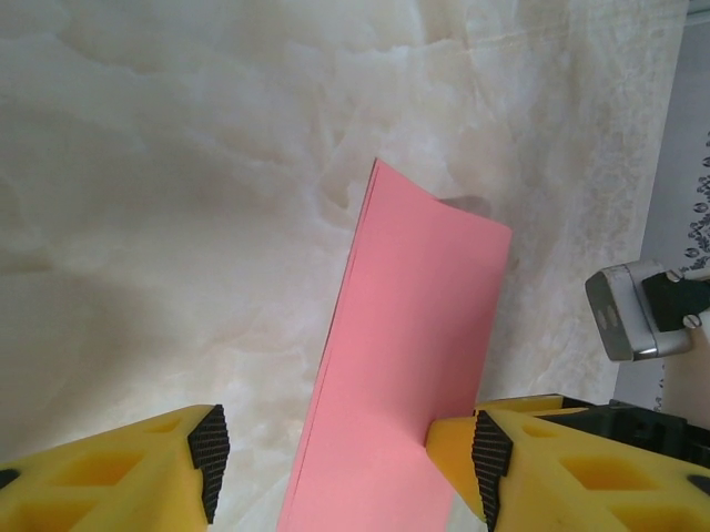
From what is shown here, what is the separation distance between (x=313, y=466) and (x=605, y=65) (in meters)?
0.350

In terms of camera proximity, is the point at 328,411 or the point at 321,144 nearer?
the point at 321,144

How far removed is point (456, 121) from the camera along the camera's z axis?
0.189 m

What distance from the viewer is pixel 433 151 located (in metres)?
0.179

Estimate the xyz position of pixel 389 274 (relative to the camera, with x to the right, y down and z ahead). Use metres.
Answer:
(0.016, 0.002, 0.171)

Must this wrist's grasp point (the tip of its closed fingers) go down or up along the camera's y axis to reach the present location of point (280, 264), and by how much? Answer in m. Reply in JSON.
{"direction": "up", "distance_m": 0.036}

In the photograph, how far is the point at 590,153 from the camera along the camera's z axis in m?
0.332

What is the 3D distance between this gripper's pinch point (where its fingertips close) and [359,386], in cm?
7.5

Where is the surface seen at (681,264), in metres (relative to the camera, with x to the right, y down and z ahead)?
(0.435, -0.007, 0.562)

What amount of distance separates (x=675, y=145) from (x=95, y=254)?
2.304 ft

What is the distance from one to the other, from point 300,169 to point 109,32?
0.189 feet

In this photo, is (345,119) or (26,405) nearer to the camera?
(26,405)

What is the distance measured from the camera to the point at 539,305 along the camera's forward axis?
11.79 inches

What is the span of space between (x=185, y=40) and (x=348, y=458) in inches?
5.86

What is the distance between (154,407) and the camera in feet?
0.357

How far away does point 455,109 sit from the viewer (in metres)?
0.186

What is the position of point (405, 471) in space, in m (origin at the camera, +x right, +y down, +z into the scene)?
(0.027, 0.094, 0.202)

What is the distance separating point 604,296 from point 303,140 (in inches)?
6.09

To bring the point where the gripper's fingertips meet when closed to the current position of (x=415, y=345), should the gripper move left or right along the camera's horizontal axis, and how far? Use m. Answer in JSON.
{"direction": "right", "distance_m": 0.029}

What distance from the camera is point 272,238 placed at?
127 millimetres

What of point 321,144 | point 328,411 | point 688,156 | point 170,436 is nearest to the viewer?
point 170,436

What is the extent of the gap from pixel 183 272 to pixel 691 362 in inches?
7.57

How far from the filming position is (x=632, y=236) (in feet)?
1.597

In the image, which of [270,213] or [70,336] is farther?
[270,213]

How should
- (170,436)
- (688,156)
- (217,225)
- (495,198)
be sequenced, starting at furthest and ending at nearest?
(688,156) > (495,198) > (217,225) > (170,436)

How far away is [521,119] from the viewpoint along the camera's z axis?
236mm

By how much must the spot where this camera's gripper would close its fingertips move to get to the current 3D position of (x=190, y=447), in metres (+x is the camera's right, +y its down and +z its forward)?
(-0.028, -0.003, -0.018)
